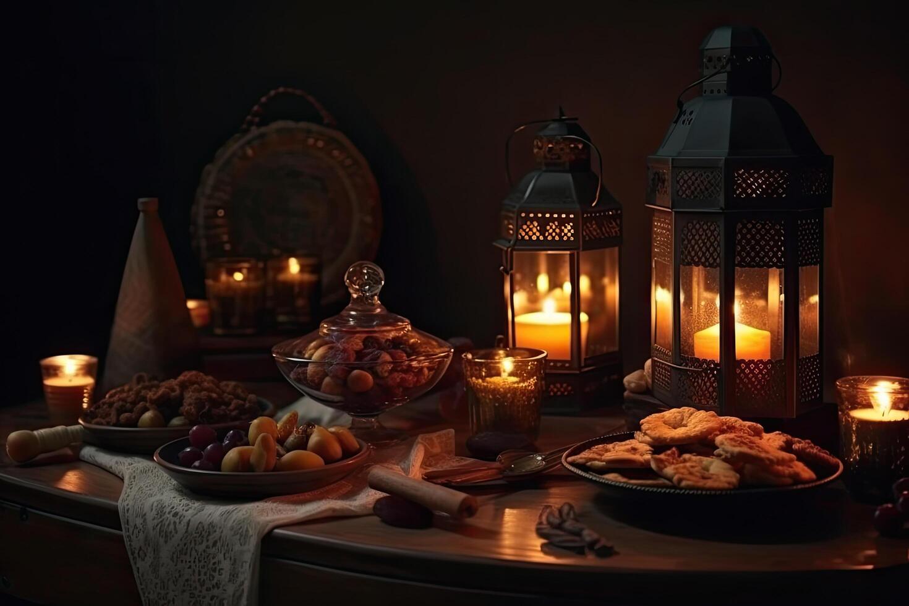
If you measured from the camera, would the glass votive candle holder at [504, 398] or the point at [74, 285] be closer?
the glass votive candle holder at [504, 398]

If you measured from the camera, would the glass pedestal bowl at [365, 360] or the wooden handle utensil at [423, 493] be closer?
the wooden handle utensil

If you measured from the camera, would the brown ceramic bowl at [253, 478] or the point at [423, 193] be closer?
the brown ceramic bowl at [253, 478]

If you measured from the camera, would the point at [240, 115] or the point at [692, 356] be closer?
the point at [692, 356]

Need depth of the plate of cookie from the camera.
1.42 m

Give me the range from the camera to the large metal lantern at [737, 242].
1.55 m

